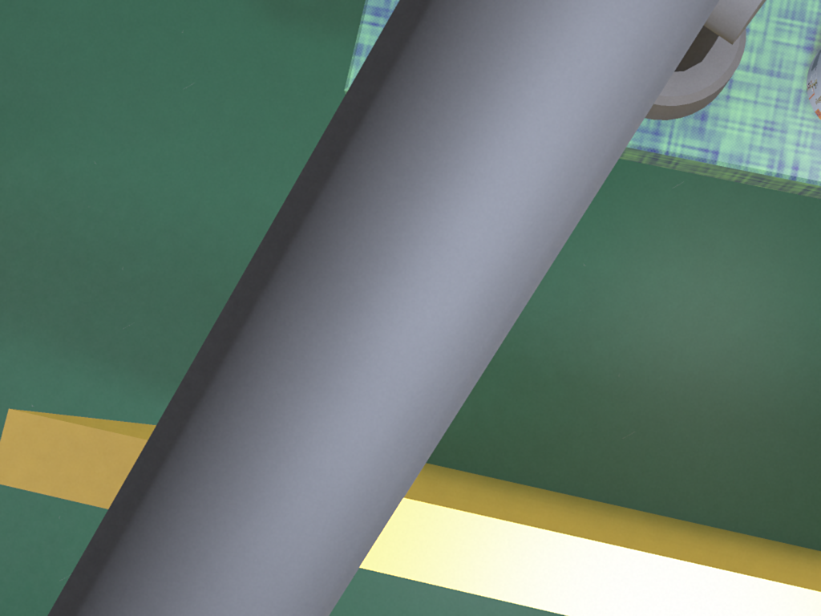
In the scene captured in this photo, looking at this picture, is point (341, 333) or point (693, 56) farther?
point (693, 56)

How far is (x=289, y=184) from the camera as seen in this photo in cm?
138.8

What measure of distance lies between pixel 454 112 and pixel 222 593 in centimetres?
9.4

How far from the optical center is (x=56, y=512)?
135.1cm

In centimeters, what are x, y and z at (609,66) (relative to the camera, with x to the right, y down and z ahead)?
(3.2, -3.9, 18.8)

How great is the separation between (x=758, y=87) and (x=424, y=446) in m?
0.512

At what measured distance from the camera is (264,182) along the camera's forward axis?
1.390 metres

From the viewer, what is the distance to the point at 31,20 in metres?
1.430

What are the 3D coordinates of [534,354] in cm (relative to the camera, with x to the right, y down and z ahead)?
(14.4, 5.4, 134.8)

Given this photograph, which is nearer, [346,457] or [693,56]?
[346,457]

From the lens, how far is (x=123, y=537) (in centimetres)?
21.4

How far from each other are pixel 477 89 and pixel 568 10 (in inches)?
0.74

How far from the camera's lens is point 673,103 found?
2.069 feet

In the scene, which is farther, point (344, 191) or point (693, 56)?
point (693, 56)

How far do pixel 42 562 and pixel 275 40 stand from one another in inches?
26.59

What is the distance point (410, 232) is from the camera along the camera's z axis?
193mm

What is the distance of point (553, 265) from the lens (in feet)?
4.464

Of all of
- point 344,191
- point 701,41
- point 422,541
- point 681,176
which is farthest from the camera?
point 681,176

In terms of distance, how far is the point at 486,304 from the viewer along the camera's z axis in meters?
0.201

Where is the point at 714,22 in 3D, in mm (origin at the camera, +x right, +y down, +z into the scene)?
(136, -128, 519)

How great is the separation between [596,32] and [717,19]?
35.7 cm

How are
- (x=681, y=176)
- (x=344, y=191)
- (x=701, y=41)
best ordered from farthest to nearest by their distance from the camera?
(x=681, y=176) > (x=701, y=41) > (x=344, y=191)

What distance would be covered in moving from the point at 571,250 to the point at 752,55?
27.61 inches
